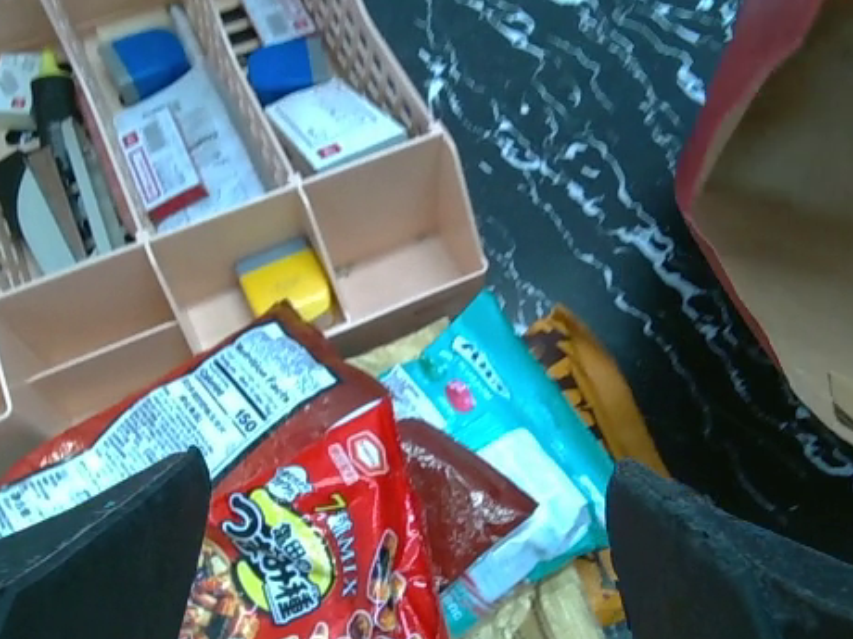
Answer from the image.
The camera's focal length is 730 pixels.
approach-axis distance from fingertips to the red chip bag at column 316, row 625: 1.6 cm
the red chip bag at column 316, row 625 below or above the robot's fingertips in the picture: below
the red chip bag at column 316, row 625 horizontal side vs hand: left
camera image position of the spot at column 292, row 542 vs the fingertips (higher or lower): lower
